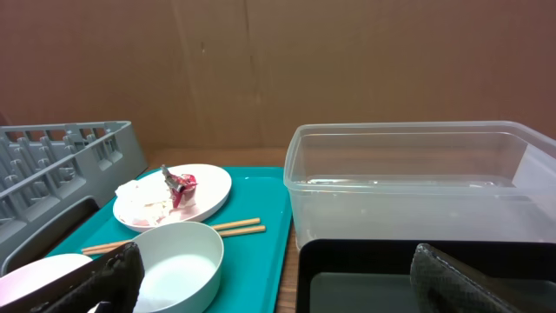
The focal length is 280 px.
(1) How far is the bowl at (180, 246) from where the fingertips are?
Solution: around 282 mm
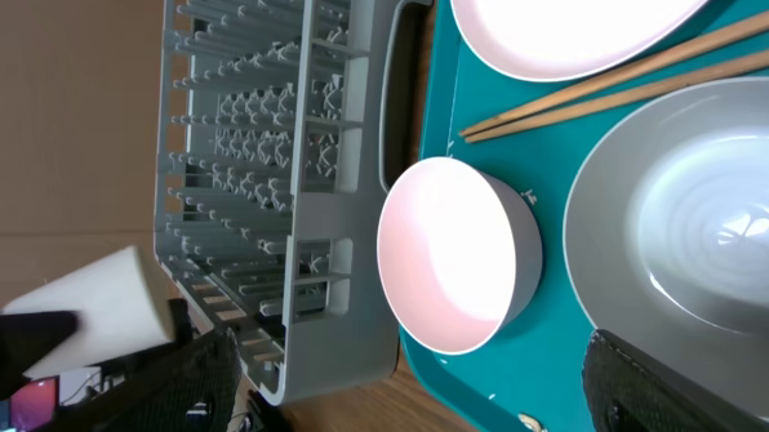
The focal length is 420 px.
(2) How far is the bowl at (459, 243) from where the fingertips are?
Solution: around 209 mm
